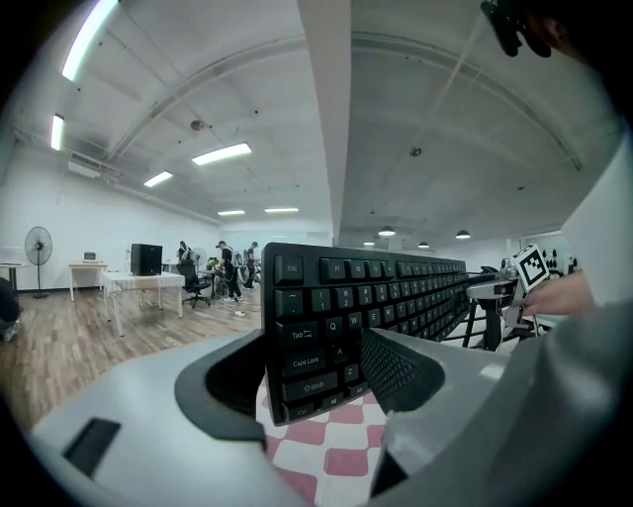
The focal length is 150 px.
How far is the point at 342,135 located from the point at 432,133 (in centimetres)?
211.7

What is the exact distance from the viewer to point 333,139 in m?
1.107

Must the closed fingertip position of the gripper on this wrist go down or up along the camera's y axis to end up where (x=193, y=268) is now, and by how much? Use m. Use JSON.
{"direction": "down", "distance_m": 0.333}

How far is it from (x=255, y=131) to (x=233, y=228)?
16.570 feet

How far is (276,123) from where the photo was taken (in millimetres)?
2285

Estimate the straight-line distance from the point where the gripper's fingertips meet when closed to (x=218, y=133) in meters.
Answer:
4.003

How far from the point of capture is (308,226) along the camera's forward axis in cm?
649.0

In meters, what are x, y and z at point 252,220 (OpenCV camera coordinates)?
(-3.008, -1.576, 6.575)

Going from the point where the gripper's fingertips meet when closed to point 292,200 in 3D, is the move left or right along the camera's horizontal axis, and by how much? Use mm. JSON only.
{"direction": "left", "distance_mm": 1046}

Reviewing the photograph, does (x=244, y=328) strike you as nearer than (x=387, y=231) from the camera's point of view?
Yes

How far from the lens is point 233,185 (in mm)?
4614

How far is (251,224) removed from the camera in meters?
6.539

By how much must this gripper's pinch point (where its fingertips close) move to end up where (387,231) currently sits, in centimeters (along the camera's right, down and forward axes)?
(221.2, -77.8, 434.7)

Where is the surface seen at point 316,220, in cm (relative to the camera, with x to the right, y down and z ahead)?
(-0.7, -149.5, 651.3)

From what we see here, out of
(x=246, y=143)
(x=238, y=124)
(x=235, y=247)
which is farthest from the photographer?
(x=235, y=247)

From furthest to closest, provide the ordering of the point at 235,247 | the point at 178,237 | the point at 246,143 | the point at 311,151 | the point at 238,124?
the point at 235,247
the point at 178,237
the point at 311,151
the point at 238,124
the point at 246,143

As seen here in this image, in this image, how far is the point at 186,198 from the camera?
4484 millimetres

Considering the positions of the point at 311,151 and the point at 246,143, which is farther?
the point at 311,151

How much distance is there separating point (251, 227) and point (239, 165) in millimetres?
3294

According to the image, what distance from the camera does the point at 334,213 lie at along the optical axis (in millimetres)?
3131

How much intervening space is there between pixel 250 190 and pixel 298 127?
134.37 inches

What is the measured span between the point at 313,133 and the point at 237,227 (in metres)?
5.485

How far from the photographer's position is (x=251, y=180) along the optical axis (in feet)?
14.591

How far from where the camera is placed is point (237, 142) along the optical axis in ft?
8.791

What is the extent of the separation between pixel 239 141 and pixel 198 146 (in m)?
1.089

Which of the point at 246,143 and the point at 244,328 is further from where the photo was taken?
the point at 244,328

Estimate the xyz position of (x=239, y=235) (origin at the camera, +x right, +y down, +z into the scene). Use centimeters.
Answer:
(-355.8, -86.9, 641.0)
